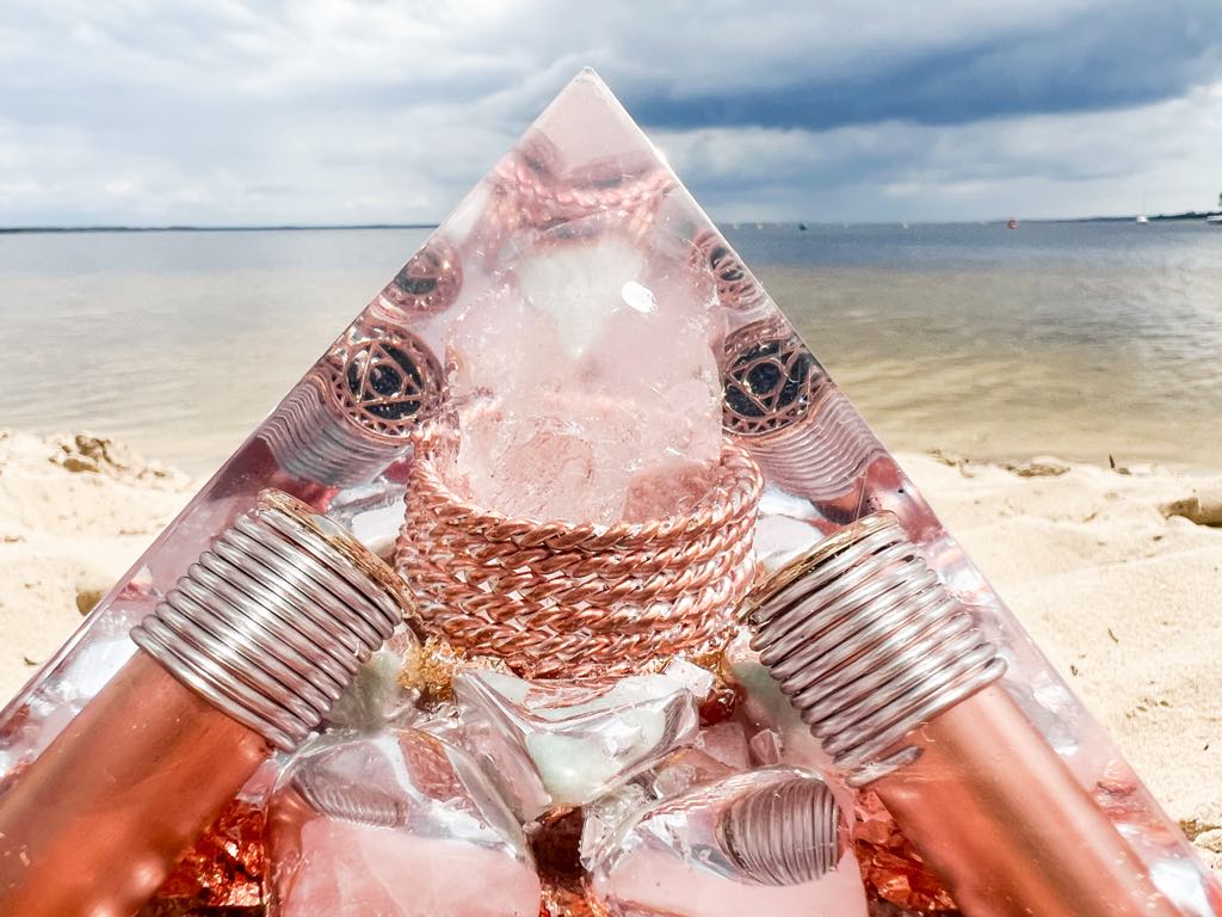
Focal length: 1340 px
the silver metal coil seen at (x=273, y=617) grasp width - 15 millimeters
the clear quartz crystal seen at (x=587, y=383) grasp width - 21 millimeters
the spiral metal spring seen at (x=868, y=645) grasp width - 15 millimeters
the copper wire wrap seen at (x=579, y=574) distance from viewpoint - 92 millimeters
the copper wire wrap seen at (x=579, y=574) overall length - 24 millimeters
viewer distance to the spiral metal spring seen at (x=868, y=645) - 85 millimeters
